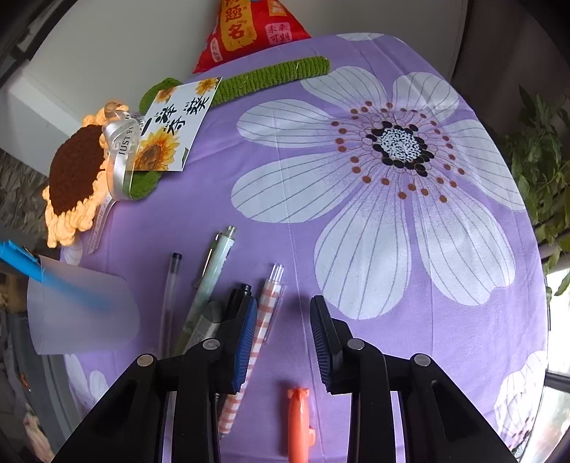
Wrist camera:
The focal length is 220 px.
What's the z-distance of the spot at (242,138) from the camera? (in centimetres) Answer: It's 18.1 centimetres away.
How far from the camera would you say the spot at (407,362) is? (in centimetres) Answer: It's 6.7 centimetres away.
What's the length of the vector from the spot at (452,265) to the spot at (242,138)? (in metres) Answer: ~0.189 metres
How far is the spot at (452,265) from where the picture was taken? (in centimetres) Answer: About 11.4 centimetres.
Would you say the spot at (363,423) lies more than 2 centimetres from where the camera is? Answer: yes
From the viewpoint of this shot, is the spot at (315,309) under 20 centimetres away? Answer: yes
